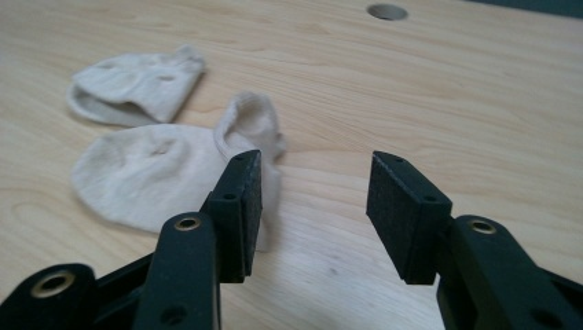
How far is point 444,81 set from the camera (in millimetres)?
264

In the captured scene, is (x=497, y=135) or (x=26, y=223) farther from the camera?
(x=497, y=135)

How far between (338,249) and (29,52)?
34.0 cm

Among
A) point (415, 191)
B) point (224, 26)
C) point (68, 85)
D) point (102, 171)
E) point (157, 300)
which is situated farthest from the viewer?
point (224, 26)

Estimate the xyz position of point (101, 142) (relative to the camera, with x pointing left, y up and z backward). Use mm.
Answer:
(130, 15, -203)

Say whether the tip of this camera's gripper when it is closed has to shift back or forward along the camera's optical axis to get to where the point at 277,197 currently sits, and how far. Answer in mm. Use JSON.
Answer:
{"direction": "forward", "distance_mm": 64}

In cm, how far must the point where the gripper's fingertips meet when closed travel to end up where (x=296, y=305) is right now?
6.4

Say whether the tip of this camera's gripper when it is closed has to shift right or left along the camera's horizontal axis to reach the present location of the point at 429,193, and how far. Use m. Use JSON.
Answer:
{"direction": "right", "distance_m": 0.027}

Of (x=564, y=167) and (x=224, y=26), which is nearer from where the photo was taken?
(x=564, y=167)

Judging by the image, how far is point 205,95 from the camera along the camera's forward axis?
24.3 centimetres

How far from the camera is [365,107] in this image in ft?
0.78

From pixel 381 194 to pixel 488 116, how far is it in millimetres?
196

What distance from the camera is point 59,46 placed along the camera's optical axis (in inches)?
11.62

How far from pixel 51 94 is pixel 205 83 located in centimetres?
12.5

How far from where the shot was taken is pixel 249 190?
0.278ft

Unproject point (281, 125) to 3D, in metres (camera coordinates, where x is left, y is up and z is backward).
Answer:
(0.007, 0.029, -0.220)

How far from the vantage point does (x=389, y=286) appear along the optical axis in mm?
143

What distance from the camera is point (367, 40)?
1.024 feet

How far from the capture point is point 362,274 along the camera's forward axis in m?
0.15

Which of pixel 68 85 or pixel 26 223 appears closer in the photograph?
pixel 26 223

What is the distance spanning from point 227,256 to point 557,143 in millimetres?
256

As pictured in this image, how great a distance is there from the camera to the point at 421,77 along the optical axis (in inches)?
10.52

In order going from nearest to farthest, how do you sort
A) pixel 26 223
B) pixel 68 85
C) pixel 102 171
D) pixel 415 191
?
pixel 415 191, pixel 26 223, pixel 102 171, pixel 68 85

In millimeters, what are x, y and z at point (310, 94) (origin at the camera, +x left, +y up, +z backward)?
(-16, 58, -247)

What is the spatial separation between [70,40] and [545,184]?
42.7 centimetres

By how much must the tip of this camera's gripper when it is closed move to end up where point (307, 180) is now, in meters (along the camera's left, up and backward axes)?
(-0.001, -0.003, -0.073)

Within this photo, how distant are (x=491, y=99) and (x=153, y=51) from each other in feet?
1.02
